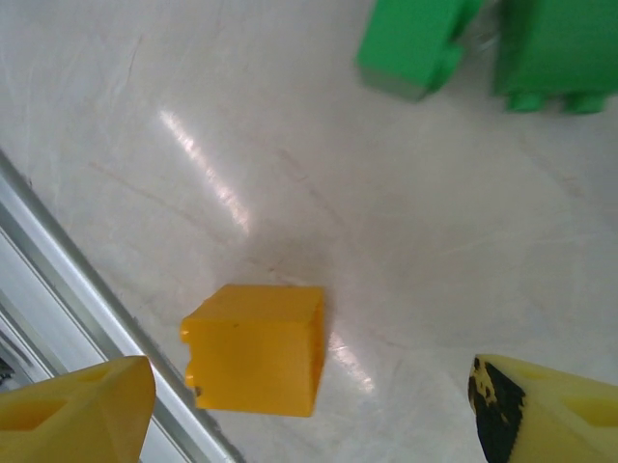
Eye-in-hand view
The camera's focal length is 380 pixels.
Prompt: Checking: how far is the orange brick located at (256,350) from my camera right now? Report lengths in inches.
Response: The orange brick located at (256,350) sits about 4.5 in away.

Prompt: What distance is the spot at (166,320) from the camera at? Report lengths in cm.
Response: It's 15.5 cm away.

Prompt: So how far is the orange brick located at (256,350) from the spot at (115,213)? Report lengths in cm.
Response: Close to 8.2 cm.

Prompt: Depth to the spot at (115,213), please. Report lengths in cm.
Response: Somewhere near 14.9 cm.

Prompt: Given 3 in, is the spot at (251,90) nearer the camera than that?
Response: no

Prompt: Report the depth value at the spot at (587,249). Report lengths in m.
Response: The spot at (587,249) sits about 0.121 m away.

